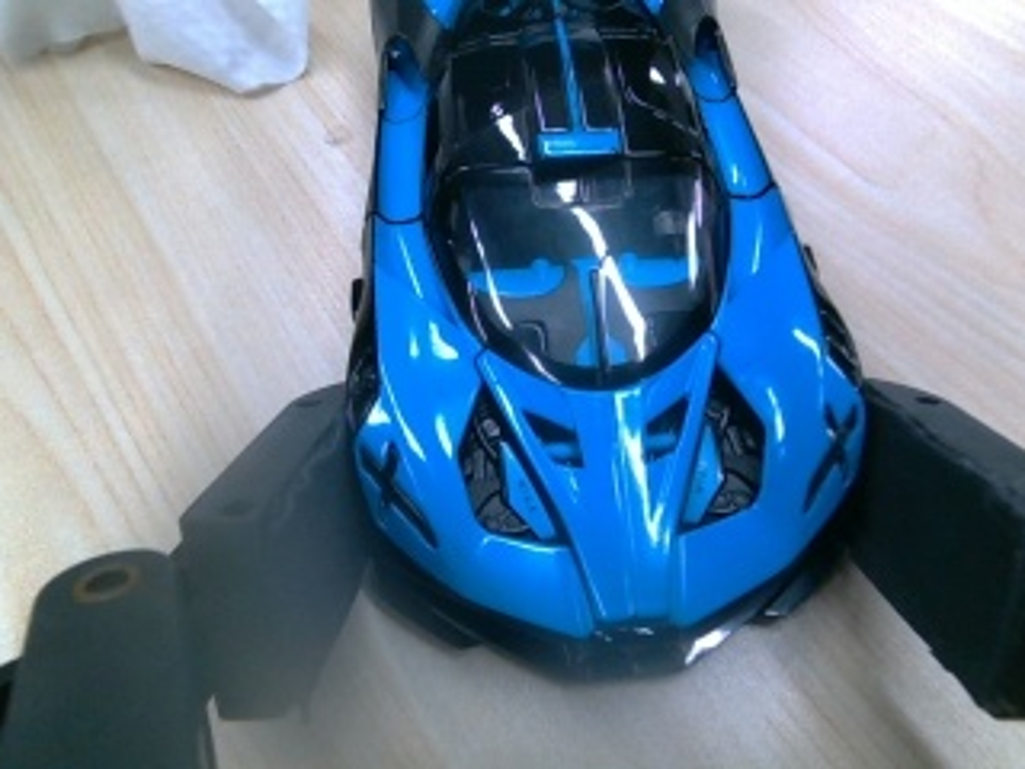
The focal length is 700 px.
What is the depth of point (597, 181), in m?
0.10
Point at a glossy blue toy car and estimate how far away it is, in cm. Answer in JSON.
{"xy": [606, 405], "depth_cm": 8.8}
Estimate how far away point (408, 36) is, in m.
0.12
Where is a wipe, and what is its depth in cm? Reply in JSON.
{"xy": [235, 40], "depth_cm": 15.8}
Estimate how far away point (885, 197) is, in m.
0.14
